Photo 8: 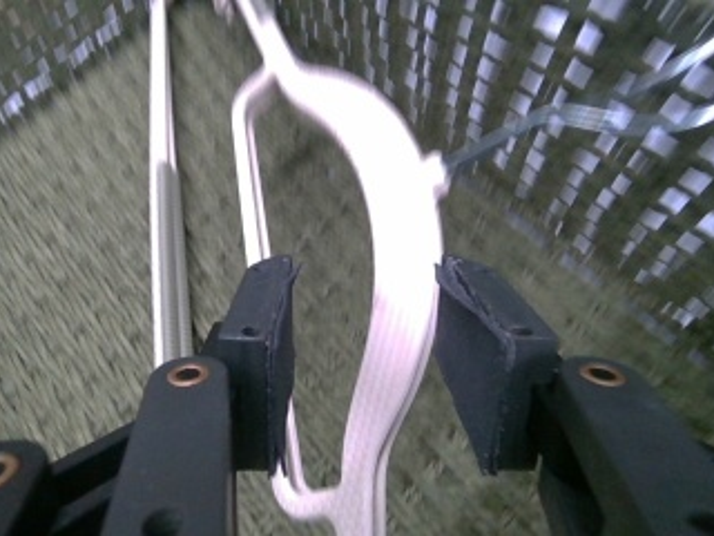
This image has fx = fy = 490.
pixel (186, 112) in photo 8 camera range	9.9 inches.
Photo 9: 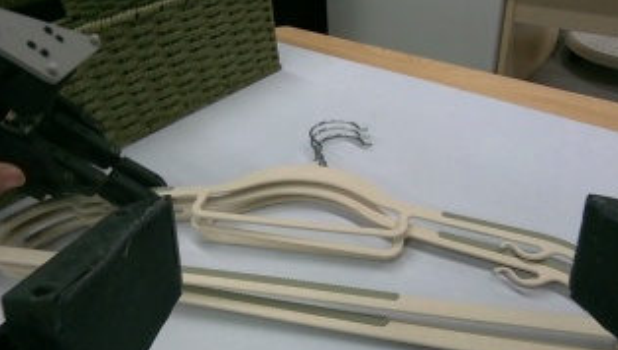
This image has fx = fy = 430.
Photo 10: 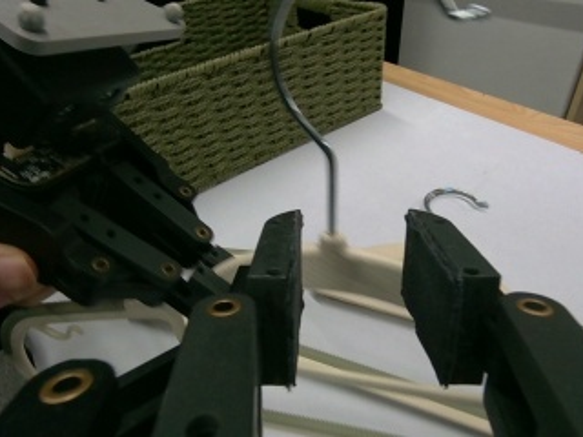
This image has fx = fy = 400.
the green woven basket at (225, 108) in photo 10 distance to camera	15.0 inches.
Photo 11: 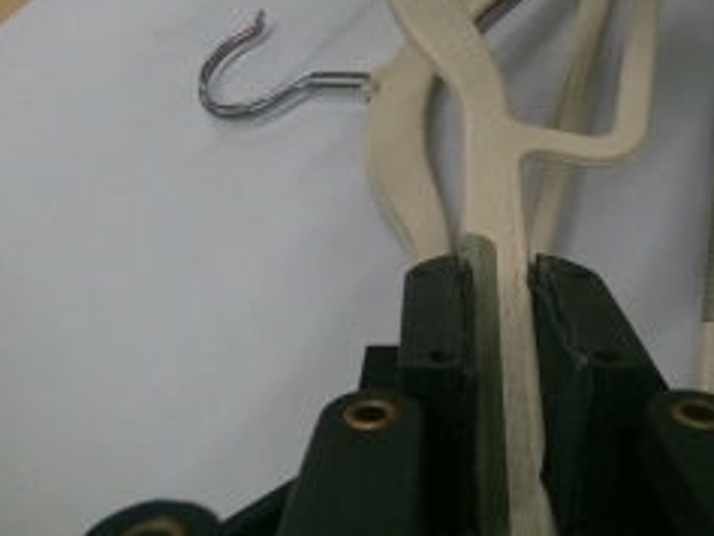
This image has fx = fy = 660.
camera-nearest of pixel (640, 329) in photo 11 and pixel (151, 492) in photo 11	Pixel (640, 329) in photo 11.
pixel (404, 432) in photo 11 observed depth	2.6 inches.
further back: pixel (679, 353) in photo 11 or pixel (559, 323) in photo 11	Pixel (679, 353) in photo 11.
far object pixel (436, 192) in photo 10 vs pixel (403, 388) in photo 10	Pixel (436, 192) in photo 10.
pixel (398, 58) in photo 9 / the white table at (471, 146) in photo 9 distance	10.2 inches.
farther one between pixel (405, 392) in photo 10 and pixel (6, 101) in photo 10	Pixel (405, 392) in photo 10.
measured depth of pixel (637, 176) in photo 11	7.2 inches.
